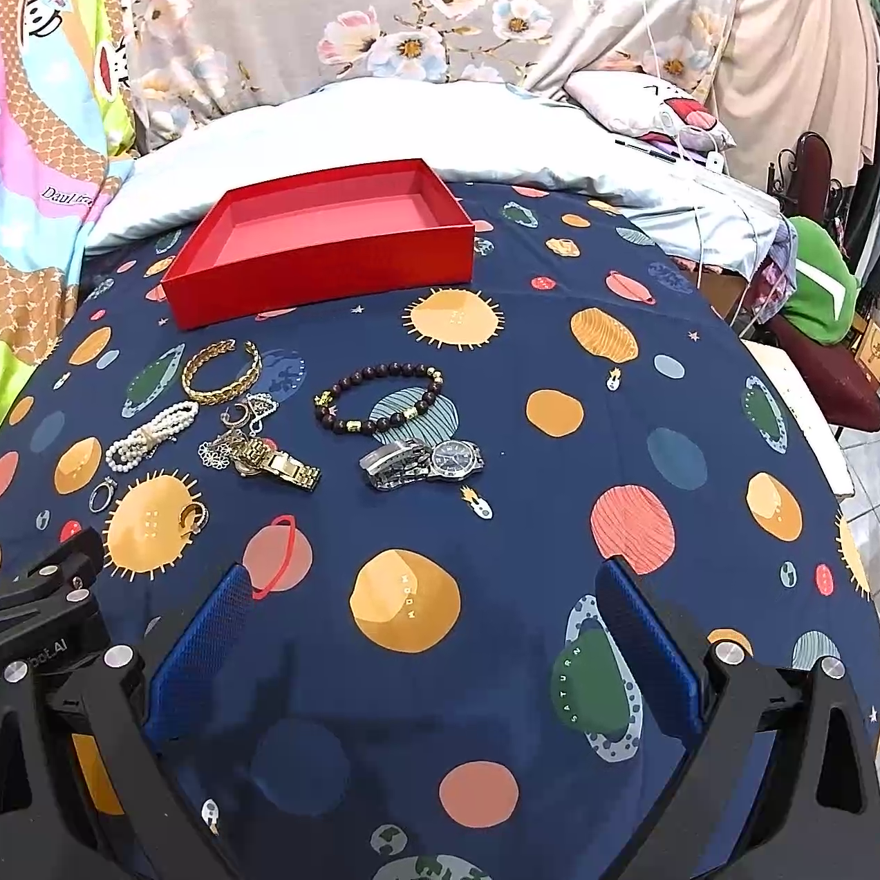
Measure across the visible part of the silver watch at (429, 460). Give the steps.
Physical size: about 6.0 cm
Endpoints: (361, 469), (481, 454)
Apparent size = sqrt((481 - 361)^2 + (469 - 454)^2) = 121 px
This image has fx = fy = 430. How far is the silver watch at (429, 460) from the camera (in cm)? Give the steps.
Distance from the camera = focal length * physical size / apparent size = 430 * 6.0 / 121 = 21.3 cm
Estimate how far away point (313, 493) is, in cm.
21.0
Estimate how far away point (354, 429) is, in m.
0.23
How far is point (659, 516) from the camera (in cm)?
19.4
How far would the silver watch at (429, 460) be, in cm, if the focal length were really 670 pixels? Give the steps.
Distance from the camera = focal length * physical size / apparent size = 670 * 6.0 / 121 = 33.2 cm
